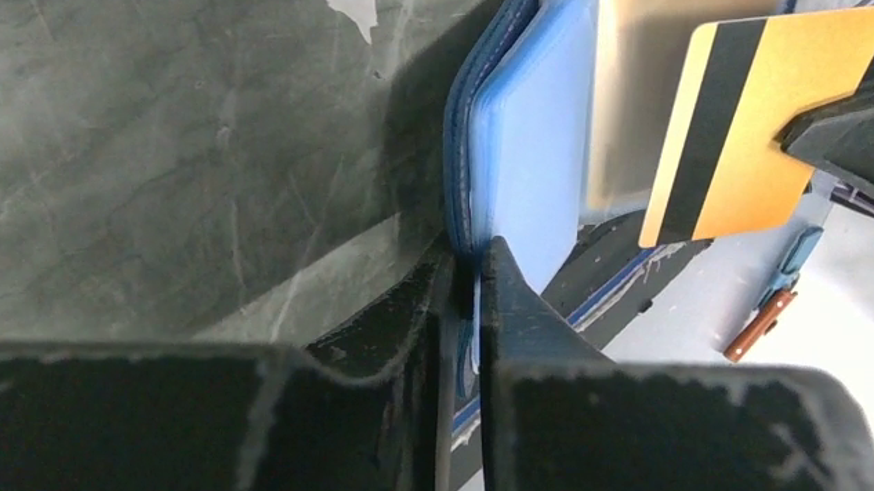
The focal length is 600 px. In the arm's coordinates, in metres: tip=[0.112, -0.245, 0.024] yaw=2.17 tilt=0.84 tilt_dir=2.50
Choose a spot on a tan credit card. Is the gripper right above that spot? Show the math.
Tan credit card: at (773, 65)
Spot straight below the gripper: (417, 203)
Error right in the picture ≈ 0.083 m
Error up in the picture ≈ 0.032 m
Picture right, in the arm's axes = (cos(yaw), sin(yaw)) = (cos(2.17), sin(2.17)) = (-0.564, 0.826)
Picture up, in the arm's axes = (-sin(yaw), cos(yaw)) = (-0.826, -0.564)
Move = error right * picture right + error up * picture up = 0.083 * (-0.564, 0.826) + 0.032 * (-0.826, -0.564) = (-0.073, 0.051) m
Goal = tip + move = (0.112, -0.245) + (-0.073, 0.051) = (0.039, -0.194) m
Length of the move = sqrt((-0.073)^2 + 0.051^2) = 0.089 m
Lined up (within 0.02 m)? 0.089 >= 0.02, so no
